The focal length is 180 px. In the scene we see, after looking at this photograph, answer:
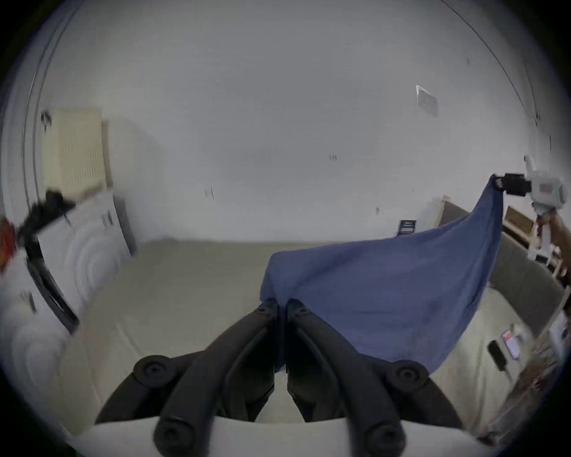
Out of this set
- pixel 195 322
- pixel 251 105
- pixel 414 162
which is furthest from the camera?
pixel 414 162

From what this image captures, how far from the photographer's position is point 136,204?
32.06 inches

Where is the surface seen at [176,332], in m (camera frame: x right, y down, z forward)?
(-0.344, 0.331, 0.428)

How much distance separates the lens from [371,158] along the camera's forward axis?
84.9cm

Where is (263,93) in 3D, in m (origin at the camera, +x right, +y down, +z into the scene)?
(-0.100, -0.633, 0.664)

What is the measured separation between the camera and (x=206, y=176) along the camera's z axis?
0.810 meters

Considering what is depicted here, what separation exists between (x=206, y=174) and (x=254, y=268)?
0.525 m

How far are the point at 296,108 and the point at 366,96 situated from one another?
397 millimetres

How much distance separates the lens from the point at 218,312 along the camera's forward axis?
1.740 ft

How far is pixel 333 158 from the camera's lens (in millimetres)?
837

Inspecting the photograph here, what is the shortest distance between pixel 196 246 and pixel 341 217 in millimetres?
848

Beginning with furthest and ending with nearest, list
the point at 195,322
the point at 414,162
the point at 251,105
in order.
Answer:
the point at 414,162, the point at 251,105, the point at 195,322

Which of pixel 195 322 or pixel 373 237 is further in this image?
pixel 373 237

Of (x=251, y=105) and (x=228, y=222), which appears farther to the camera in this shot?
(x=228, y=222)

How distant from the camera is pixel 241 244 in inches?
37.94

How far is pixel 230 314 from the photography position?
1.730 ft

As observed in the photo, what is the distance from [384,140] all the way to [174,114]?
44.22 inches

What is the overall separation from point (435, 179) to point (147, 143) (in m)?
1.833

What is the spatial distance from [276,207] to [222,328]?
2.079ft

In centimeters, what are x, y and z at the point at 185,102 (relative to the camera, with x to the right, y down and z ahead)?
(-48.7, -61.8, 62.9)

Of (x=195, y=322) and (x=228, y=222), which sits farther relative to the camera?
(x=228, y=222)

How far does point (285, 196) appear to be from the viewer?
89.9 cm

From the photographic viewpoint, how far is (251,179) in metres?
0.844
